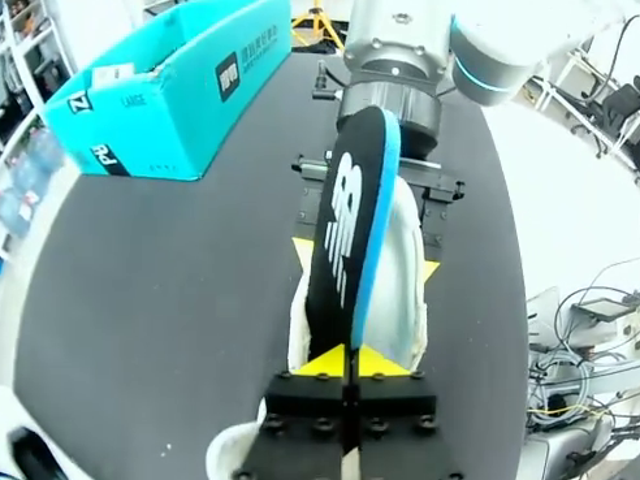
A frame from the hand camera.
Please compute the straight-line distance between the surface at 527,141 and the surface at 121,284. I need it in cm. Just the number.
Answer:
242.4
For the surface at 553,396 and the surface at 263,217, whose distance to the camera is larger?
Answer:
surface at 553,396
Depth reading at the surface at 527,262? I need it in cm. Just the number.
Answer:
110.0
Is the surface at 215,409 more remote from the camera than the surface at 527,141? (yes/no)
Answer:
no
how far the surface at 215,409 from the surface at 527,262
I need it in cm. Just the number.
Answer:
146.0
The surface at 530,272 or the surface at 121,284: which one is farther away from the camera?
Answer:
surface at 530,272
